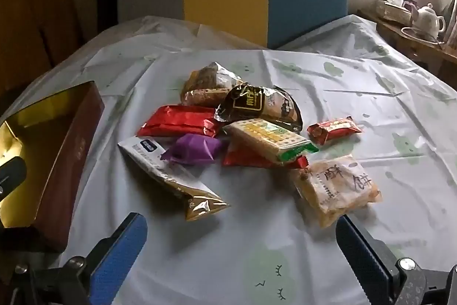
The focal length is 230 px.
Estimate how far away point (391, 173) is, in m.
0.245
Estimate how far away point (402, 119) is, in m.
0.323
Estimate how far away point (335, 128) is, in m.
0.284
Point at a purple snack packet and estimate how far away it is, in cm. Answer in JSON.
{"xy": [192, 148], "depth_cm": 22.9}
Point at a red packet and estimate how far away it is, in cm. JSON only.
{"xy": [174, 120], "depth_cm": 28.9}
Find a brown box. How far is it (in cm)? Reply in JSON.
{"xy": [51, 133], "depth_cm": 30.1}
